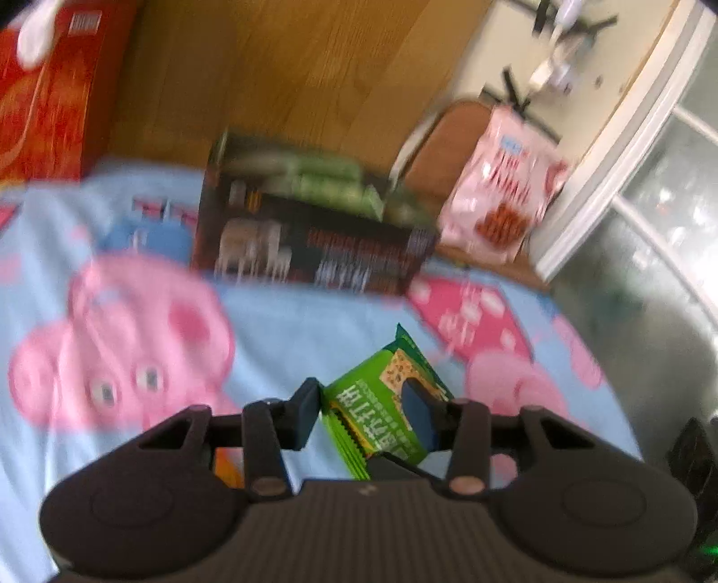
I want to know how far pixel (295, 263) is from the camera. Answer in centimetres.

25.8 cm

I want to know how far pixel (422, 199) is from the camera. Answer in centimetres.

52.9 cm

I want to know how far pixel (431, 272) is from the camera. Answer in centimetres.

40.9 cm

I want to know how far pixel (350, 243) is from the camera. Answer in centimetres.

26.0 cm

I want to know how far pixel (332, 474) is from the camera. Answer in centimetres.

17.6 cm

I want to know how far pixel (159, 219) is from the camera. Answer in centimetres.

25.4 cm

